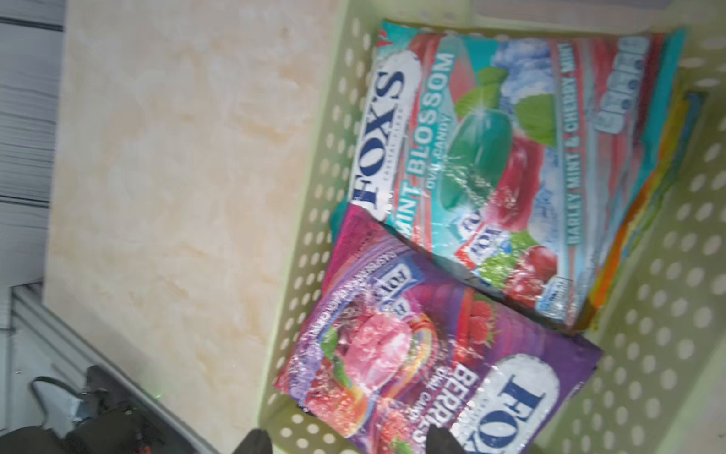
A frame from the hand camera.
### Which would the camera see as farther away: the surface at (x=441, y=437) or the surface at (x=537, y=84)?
the surface at (x=537, y=84)

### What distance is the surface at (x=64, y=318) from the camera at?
44.8 cm

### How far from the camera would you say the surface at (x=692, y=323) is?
14.9 cm

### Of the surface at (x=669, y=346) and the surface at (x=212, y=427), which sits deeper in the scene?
the surface at (x=212, y=427)

